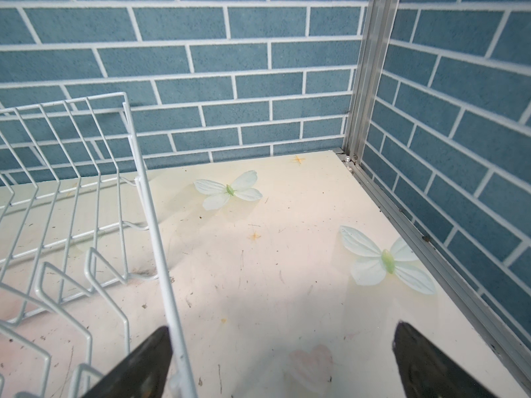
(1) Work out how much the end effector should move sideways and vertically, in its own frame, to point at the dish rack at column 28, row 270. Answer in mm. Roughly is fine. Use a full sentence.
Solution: The sideways and vertical offset from the gripper's axis to the dish rack at column 28, row 270 is 279 millimetres left and 81 millimetres down.
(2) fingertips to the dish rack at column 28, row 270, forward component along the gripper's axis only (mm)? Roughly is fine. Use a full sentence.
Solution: The dish rack lies ahead of the gripper tips, along the gripper axis, by 135 millimetres.
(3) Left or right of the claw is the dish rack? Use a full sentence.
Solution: The dish rack is positioned to the gripper's left.
